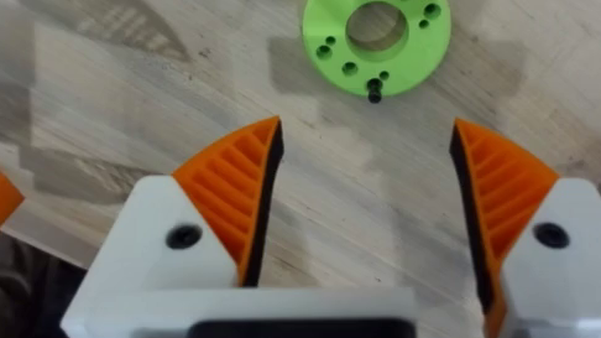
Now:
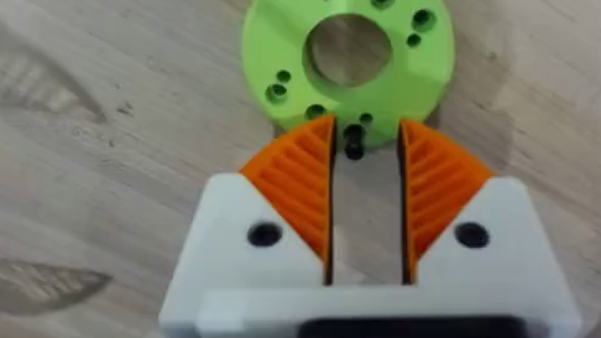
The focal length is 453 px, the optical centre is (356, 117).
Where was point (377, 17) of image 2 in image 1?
[401, 6]
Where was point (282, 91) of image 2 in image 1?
[327, 50]
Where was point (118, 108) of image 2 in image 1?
[199, 51]
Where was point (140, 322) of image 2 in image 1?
hidden
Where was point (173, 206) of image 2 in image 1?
[230, 128]
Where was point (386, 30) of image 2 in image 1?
[406, 15]
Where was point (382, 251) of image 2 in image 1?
[380, 173]
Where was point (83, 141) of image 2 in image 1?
[169, 74]
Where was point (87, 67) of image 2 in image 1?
[181, 20]
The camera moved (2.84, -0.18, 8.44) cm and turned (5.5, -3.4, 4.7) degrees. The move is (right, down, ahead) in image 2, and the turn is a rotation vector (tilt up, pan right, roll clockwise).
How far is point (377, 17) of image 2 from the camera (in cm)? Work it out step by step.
In image 1: (401, 6)
Lens distortion: small
With the camera's turn undone = (401, 6) rotated by (-5.5, 3.4, -4.7) degrees = (420, 46)
Parallax in x = 420 - 377 = 43 px
Pixels from centre = 420 - 356 = 64 px
Depth = (focal length * move right - pixels from centre * move ahead) / parallax = (453 * 2.84 - 64 * 8.44) / 43 = (1286.52 - 540.16) / 43 = 746.36 / 43 = 17.4 cm
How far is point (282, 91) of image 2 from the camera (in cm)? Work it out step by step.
In image 1: (327, 50)
Lens distortion: small
With the camera's turn undone = (327, 50) rotated by (-5.5, 3.4, -4.7) degrees = (351, 95)
Parallax in x = 351 - 282 = 69 px
Pixels from centre = 351 - 356 = -5 px
Depth = (focal length * move right - pixels from centre * move ahead) / parallax = (453 * 2.84 - (-5) * 8.44) / 69 = (1286.52 - (-42.2)) / 69 = 1328.72 / 69 = 19.3 cm
